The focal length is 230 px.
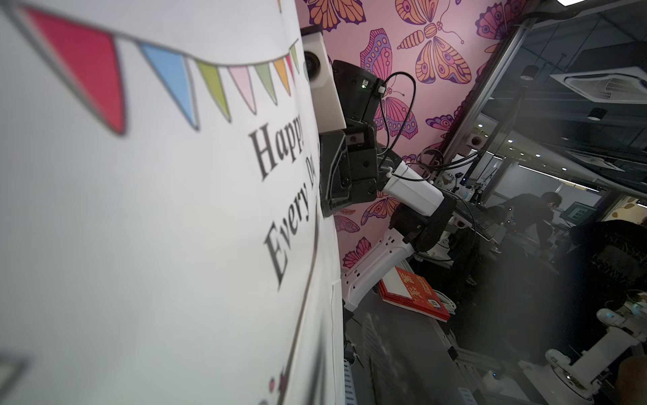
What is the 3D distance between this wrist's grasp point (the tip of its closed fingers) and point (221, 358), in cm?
4.5

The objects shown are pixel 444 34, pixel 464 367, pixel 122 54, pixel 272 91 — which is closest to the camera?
pixel 122 54

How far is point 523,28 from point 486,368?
89.3 cm

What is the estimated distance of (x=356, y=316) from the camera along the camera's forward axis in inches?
26.88

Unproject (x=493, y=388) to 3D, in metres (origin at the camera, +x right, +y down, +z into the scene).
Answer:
(0.514, 0.505, 0.644)

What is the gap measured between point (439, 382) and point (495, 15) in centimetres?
90.2

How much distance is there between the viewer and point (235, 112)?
59mm

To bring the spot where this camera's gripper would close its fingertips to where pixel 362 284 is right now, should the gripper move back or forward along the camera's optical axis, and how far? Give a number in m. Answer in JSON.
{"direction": "forward", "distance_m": 0.401}

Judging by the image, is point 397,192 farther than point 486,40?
No

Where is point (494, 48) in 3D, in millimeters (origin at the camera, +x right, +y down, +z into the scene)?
(486, -375, 607)

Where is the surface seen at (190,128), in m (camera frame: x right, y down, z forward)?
(-0.025, -0.014, 0.047)

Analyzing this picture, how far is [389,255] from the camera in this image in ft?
1.610

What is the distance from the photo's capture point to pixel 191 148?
47 mm

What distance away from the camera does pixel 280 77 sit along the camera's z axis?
91 mm

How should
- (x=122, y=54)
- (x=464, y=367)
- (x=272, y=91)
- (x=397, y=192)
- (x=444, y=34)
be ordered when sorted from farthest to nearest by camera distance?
(x=464, y=367)
(x=444, y=34)
(x=397, y=192)
(x=272, y=91)
(x=122, y=54)

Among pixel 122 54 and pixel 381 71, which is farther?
pixel 381 71

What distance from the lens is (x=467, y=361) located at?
68.7 centimetres

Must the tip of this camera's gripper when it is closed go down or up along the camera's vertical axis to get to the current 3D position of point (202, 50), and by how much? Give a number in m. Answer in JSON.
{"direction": "up", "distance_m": 0.082}

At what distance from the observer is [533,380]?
695 millimetres

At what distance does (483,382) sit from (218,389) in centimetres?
90.0

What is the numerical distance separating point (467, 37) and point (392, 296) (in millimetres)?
756

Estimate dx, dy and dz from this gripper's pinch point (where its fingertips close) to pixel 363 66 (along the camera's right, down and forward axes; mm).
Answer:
(137, -387, 525)

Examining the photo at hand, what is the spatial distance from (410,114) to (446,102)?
10.4 cm

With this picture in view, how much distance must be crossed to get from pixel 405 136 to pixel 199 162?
730 mm

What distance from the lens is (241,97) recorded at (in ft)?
0.203

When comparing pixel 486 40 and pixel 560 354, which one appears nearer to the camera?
pixel 486 40

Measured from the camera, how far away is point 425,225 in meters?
0.473
